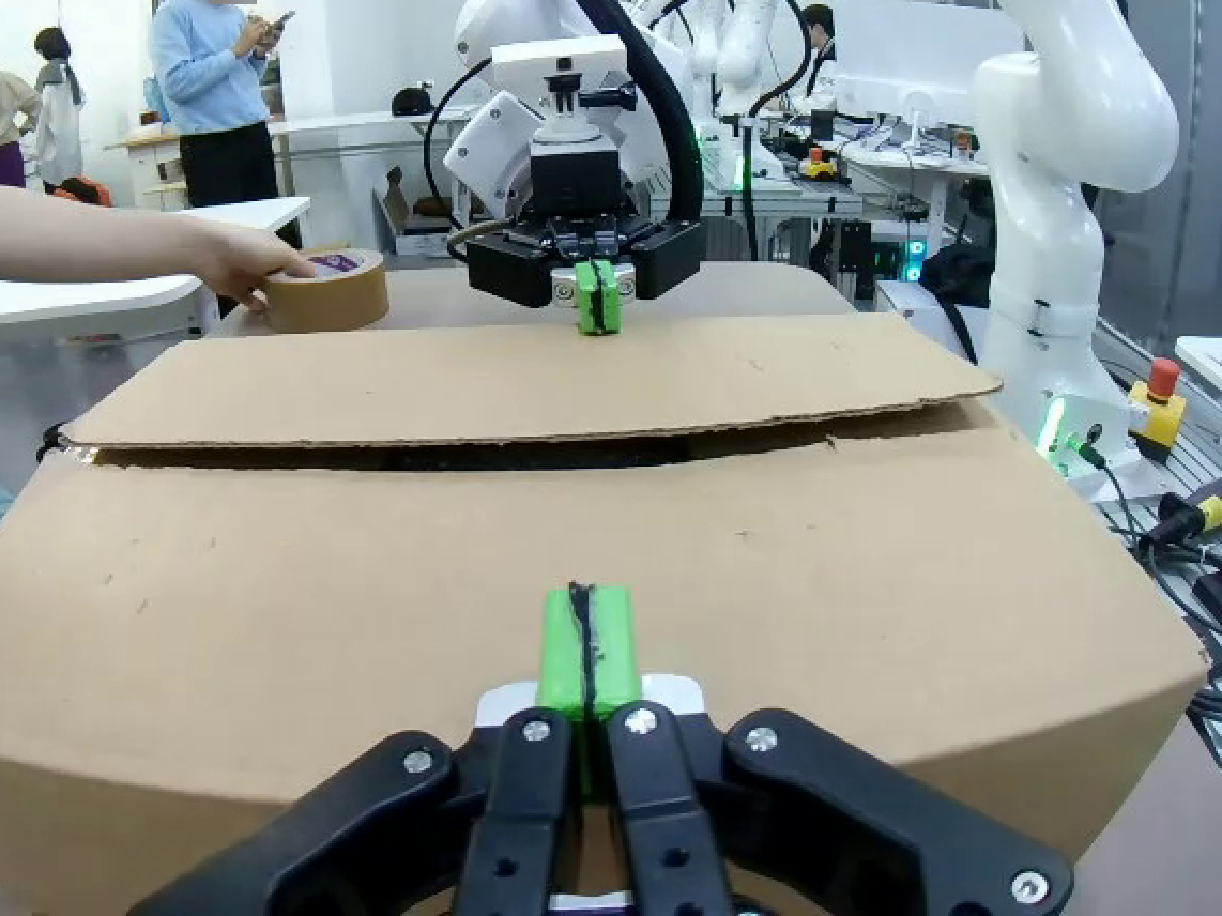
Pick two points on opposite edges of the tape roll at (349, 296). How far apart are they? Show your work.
Real size ≈ 10.6 cm
Edge pixels: (266, 296), (386, 286)
Size in pixels = sqrt((386 - 266)^2 + (296 - 286)^2) = 120 px
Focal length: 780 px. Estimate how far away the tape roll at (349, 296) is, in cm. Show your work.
Depth = focal length * real size / size in pixels = 780 * 10.6 / 120 = 68.9 cm
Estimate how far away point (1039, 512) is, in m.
0.199
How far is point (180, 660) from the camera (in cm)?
17.3
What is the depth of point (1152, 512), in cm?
57.2
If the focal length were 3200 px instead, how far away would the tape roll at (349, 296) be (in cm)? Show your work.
Depth = focal length * real size / size in pixels = 3200 * 10.6 / 120 = 282.7 cm
